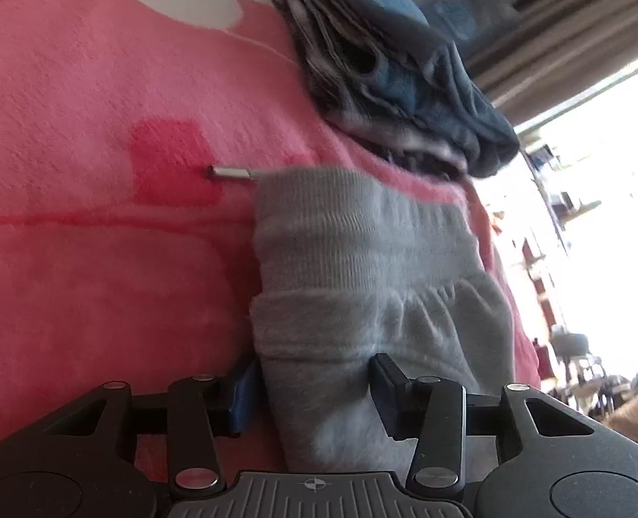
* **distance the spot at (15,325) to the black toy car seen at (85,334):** Not in view.
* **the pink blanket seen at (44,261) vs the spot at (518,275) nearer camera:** The pink blanket seen at (44,261).
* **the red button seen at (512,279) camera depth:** Not in this picture.
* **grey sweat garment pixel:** (369,288)
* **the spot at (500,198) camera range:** 2.04 m.
